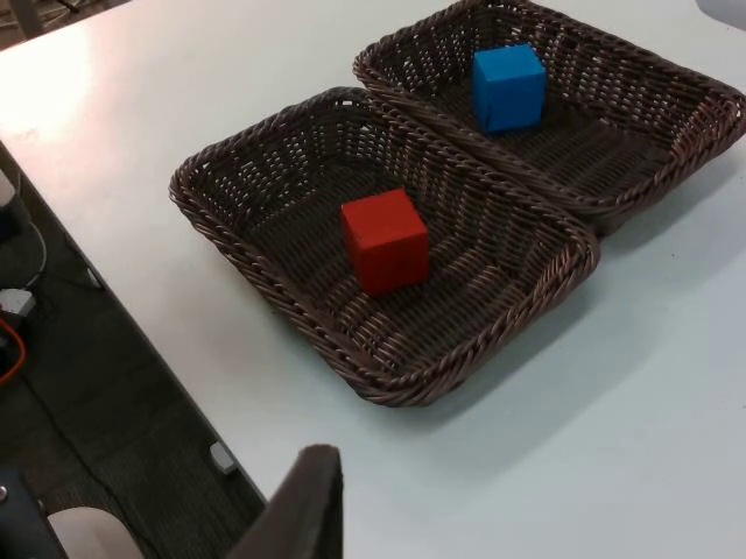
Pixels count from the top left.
Could you tell me the width of the blue cube at <508, 72>? Tell me briefly.
From the image, the width of the blue cube at <508, 72> is estimated at 2.4 in.
How far off is the blue cube at <508, 72> from whoever took this picture? Tell me briefly.
Along the camera's viewing axis, the blue cube at <508, 72> is 23.1 in out.
